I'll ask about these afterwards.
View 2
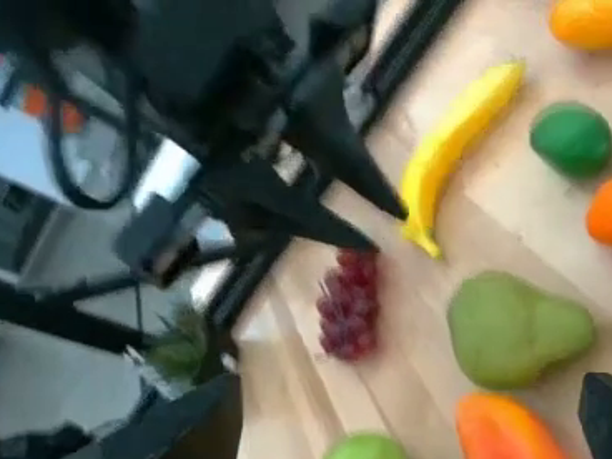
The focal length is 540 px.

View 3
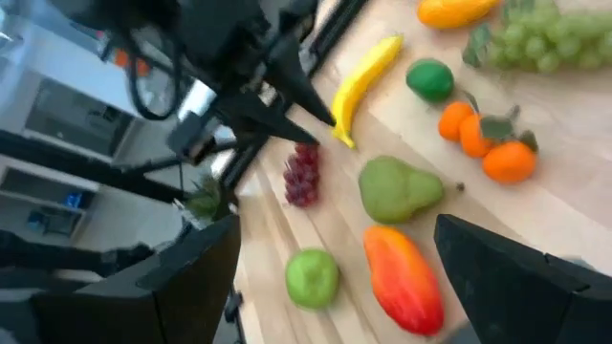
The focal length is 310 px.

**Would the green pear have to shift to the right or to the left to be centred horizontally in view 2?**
Left

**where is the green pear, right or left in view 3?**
Right

